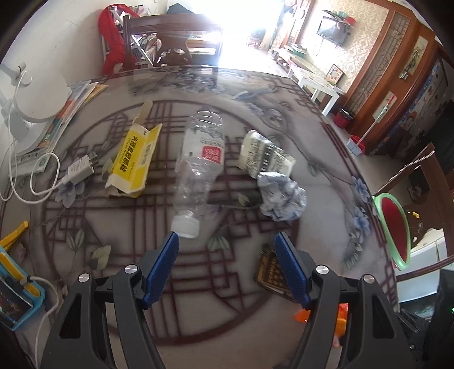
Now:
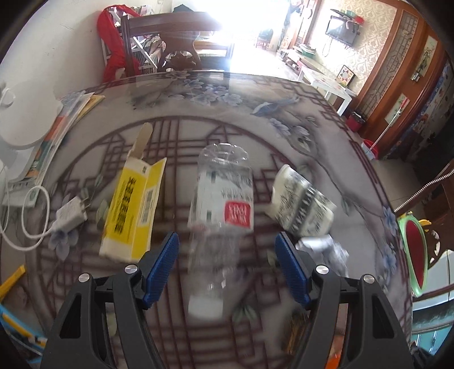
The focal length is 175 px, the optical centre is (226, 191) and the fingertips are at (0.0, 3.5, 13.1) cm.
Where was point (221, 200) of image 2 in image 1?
[200, 144]
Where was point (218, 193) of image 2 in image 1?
[198, 140]
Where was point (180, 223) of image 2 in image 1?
[169, 170]
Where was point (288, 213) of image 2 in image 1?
[255, 164]
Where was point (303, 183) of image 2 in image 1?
[265, 141]
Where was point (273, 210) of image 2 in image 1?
[242, 161]
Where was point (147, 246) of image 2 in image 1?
[143, 181]
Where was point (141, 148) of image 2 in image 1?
[143, 119]
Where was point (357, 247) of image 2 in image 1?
[322, 202]
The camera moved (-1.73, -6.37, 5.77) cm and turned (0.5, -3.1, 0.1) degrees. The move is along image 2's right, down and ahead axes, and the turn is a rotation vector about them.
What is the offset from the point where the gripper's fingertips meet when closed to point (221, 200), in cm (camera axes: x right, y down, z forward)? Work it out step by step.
Same point in image 1: (200, 144)
Lens distortion: small
Without the rotation = (200, 144) rotated by (-0.5, 3.1, -0.1) degrees = (210, 146)
Shift in y = 146 − 200 = -54 px
Pixels from centre = 146 − 191 = -45 px
Depth = (focal length × move down − pixels from centre × move ahead) ÷ shift = (175 × (-6.37) − (-45) × 5.77) ÷ (-54) = (-1114.75 − (-259.65)) ÷ (-54) = -855.1 ÷ (-54) = 15.8 cm
Right of the camera = (x − centre x) × depth ÷ focal length = (221 − 226) × 15.8 ÷ 175 = -0.5 cm
Down from the camera = (y − centre y) × depth ÷ focal length = (200 − 191) × 15.8 ÷ 175 = 0.8 cm
From the fingertips = (right, down, depth) − fingertips = (-0.5, 0.8, 15.8) − (0.0, 3.5, 13.1) = (-0.5, -2.7, 2.7) cm
If I closed now, would that point be between the fingertips? no
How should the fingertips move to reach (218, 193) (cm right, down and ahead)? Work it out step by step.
Same point in image 1: (198, 140)
Lens distortion: small
Without the rotation = (198, 140) rotated by (-0.5, 3.1, -0.1) degrees = (208, 142)
Shift in y = 142 − 193 = -51 px
Pixels from centre = 142 − 191 = -49 px
Depth = (focal length × move down − pixels from centre × move ahead) ÷ shift = (175 × (-6.37) − (-49) × 5.77) ÷ (-51) = (-1114.75 − (-282.73)) ÷ (-51) = -832.02 ÷ (-51) = 16.3 cm
Right of the camera = (x − centre x) × depth ÷ focal length = (218 − 226) × 16.3 ÷ 175 = -0.7 cm
Down from the camera = (y − centre y) × depth ÷ focal length = (193 − 191) × 16.3 ÷ 175 = 0.2 cm
From the fingertips = (right, down, depth) − fingertips = (-0.7, 0.2, 16.3) − (0.0, 3.5, 13.1) = (-0.7, -3.3, 3.2) cm
If I closed now, would that point be between the fingertips? no
